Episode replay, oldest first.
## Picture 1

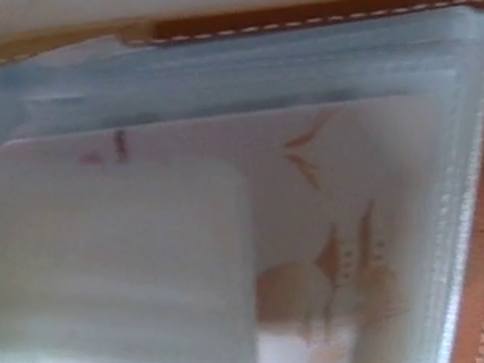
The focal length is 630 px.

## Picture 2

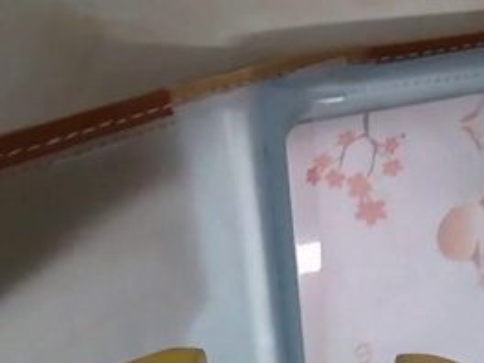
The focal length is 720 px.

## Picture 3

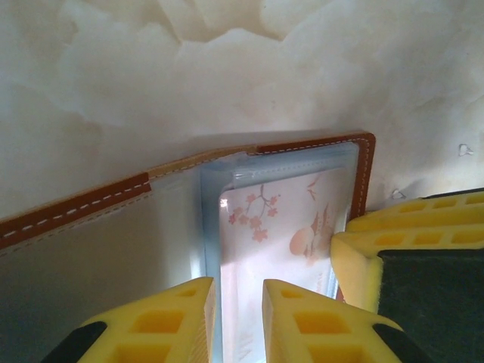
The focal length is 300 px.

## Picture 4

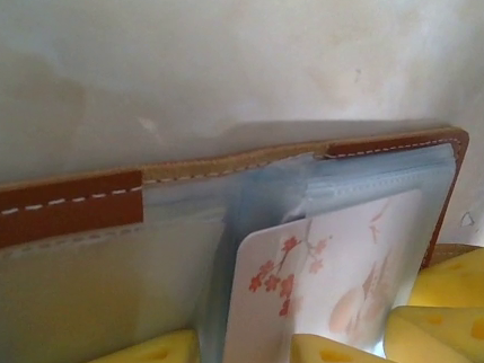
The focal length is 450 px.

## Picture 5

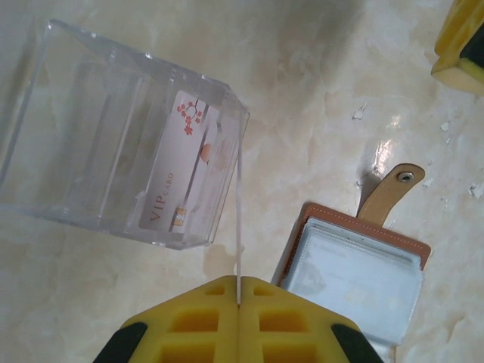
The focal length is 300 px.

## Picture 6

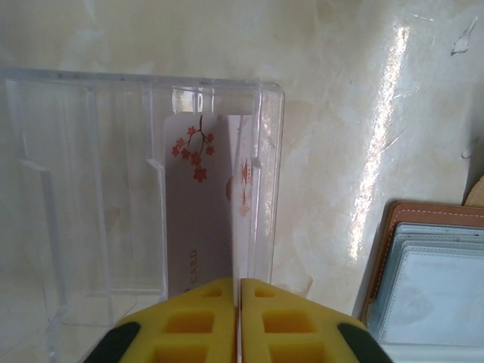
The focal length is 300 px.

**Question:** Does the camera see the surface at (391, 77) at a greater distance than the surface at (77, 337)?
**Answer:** nope

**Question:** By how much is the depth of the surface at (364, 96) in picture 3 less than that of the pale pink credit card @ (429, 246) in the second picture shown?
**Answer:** 2.3 centimetres

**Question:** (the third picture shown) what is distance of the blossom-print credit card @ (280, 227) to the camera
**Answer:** 10.9 centimetres

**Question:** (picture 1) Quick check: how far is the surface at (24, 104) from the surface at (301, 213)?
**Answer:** 4.1 centimetres

